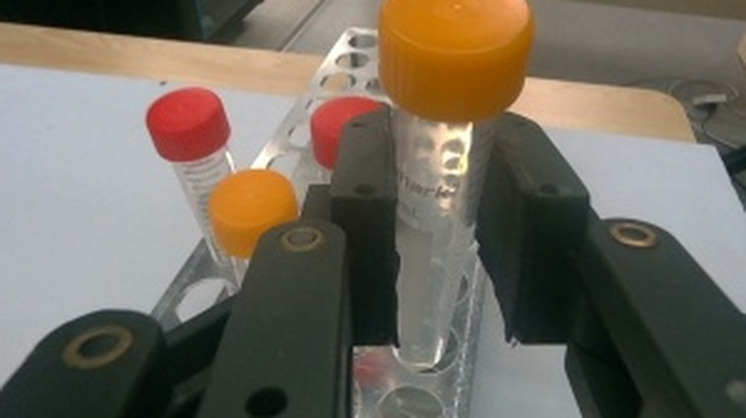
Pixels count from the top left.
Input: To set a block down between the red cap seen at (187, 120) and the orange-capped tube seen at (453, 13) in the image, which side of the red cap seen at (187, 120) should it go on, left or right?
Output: right
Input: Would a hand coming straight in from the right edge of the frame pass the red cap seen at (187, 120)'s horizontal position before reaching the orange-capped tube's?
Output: no
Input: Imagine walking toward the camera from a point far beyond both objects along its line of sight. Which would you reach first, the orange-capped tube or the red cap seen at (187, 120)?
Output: the red cap
